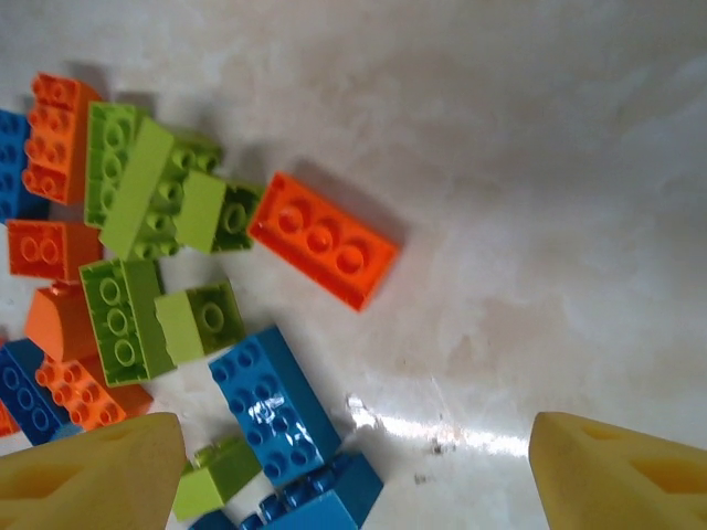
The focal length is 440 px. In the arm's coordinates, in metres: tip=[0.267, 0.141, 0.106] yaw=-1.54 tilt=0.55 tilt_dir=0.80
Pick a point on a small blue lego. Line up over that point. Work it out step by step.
Small blue lego: at (18, 203)
Going straight down, the gripper lands at: (444, 341)
Gap right in the picture ≈ -0.235 m
Gap up in the picture ≈ 0.063 m
Picture right, in the arm's axes = (cos(yaw), sin(yaw)) = (cos(-1.54), sin(-1.54)) = (0.031, -1.000)
Picture up, in the arm's axes = (-sin(yaw), cos(yaw)) = (1.000, 0.031)
Move = gap right × picture right + gap up × picture up = -0.235 × (0.031, -1.000) + 0.063 × (1.000, 0.031) = (0.056, 0.237) m
New position = tip + move = (0.267, 0.141) + (0.056, 0.237) = (0.323, 0.378) m
Distance to move = √(0.056² + 0.237²) = 0.244 m
Lined up already (within 0.02 m)? 0.244 ≥ 0.02, so no
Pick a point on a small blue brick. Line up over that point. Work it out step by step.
Small blue brick: at (293, 438)
Going straight down, the gripper lands at: (444, 341)
Gap right in the picture ≈ -0.062 m
Gap up in the picture ≈ -0.045 m
Picture right, in the arm's axes = (cos(yaw), sin(yaw)) = (cos(-1.54), sin(-1.54)) = (0.031, -1.000)
Picture up, in the arm's axes = (-sin(yaw), cos(yaw)) = (1.000, 0.031)
Move = gap right × picture right + gap up × picture up = -0.062 × (0.031, -1.000) + (-0.045) × (1.000, 0.031) = (-0.047, 0.061) m
New position = tip + move = (0.267, 0.141) + (-0.047, 0.061) = (0.220, 0.202) m
Distance to move = √((-0.047)² + 0.061²) = 0.077 m
Lined up already (within 0.02 m)? 0.077 ≥ 0.02, so no
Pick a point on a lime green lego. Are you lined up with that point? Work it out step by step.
Lime green lego: at (224, 466)
Going straight down, the gripper lands at: (444, 341)
Gap right in the picture ≈ -0.098 m
Gap up in the picture ≈ -0.064 m
Picture right, in the arm's axes = (cos(yaw), sin(yaw)) = (cos(-1.54), sin(-1.54)) = (0.031, -1.000)
Picture up, in the arm's axes = (-sin(yaw), cos(yaw)) = (1.000, 0.031)
Move = gap right × picture right + gap up × picture up = -0.098 × (0.031, -1.000) + (-0.064) × (1.000, 0.031) = (-0.067, 0.096) m
New position = tip + move = (0.267, 0.141) + (-0.067, 0.096) = (0.200, 0.237) m
Distance to move = √((-0.067)² + 0.096²) = 0.117 m
Lined up (within 0.02 m)? 0.117 ≥ 0.02, so no
